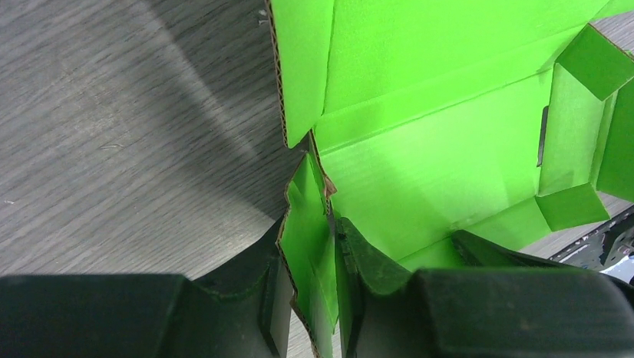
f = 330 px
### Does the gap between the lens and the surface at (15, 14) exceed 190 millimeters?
No

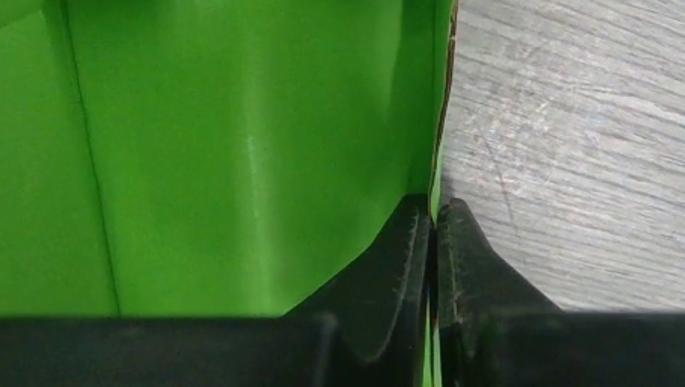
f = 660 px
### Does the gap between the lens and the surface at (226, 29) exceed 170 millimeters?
No

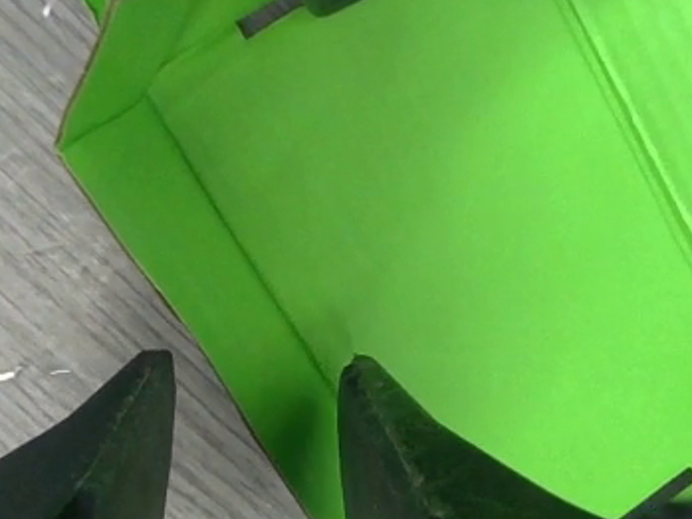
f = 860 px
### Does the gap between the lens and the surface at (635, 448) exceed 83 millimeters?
Yes

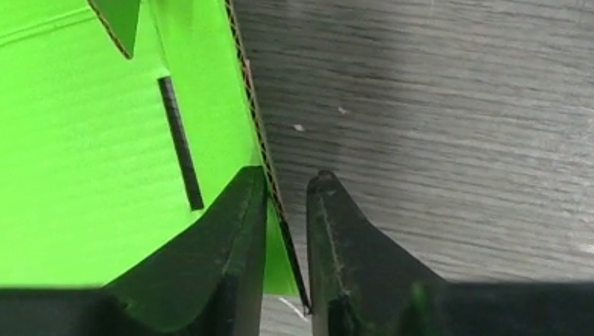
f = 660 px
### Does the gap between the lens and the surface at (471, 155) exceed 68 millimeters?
Yes

